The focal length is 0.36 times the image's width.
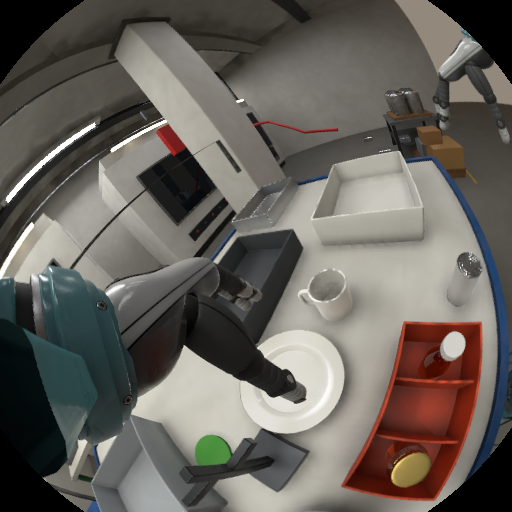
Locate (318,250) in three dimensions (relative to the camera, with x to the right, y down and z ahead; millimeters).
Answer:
(203, -18, 580)

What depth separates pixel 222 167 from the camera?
2021 mm

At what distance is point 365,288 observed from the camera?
0.390m

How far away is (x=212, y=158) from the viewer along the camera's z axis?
197.0 centimetres

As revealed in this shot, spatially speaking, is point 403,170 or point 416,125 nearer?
point 403,170

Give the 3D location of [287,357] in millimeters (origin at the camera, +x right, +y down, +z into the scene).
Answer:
(72, 231, 376)

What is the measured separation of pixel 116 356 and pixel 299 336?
0.407 meters

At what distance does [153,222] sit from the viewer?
2820mm

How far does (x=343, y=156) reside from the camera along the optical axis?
3.401m

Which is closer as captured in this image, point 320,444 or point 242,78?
point 320,444

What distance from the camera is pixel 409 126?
2838 millimetres

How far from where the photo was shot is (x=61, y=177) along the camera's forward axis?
2706mm

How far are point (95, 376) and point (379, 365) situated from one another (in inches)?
15.59

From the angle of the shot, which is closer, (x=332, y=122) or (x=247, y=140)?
(x=247, y=140)

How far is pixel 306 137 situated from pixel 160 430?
6978 millimetres

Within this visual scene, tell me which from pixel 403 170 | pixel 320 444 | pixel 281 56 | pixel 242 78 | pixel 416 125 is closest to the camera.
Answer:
pixel 320 444

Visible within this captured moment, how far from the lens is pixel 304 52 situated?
2.853 m

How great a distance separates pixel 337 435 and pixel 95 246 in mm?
5675

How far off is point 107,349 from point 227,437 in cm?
46.4

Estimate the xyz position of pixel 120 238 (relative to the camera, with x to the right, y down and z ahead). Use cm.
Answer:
(-378.5, -48.9, 421.4)

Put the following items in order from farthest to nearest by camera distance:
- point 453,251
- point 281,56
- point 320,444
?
point 281,56
point 453,251
point 320,444

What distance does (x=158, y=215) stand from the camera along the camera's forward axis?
2884 mm

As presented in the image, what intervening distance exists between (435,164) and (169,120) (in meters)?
2.591
